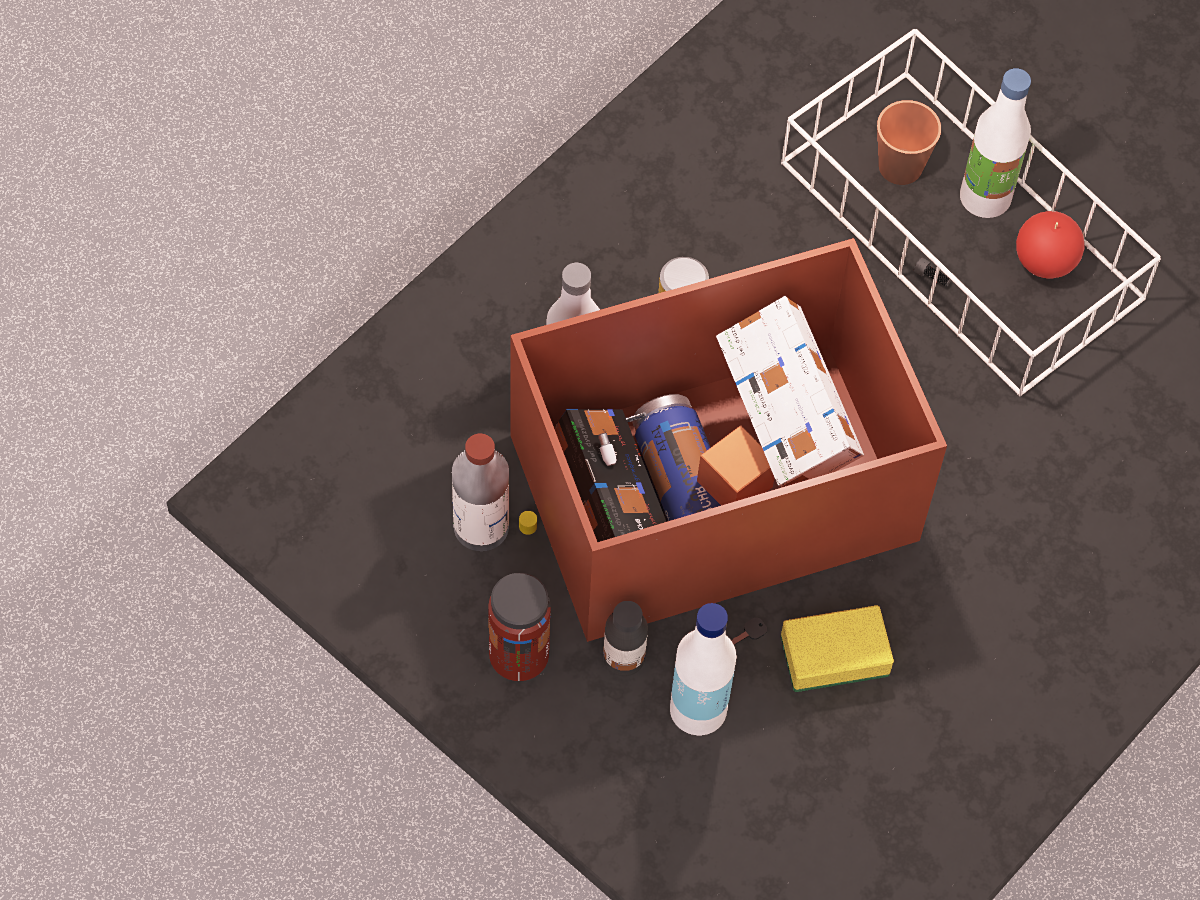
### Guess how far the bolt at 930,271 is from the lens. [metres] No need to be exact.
Roughly 3.3 m

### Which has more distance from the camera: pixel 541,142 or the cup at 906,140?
Pixel 541,142

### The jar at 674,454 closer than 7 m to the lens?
Yes

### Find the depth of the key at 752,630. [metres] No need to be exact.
Roughly 3.1 m

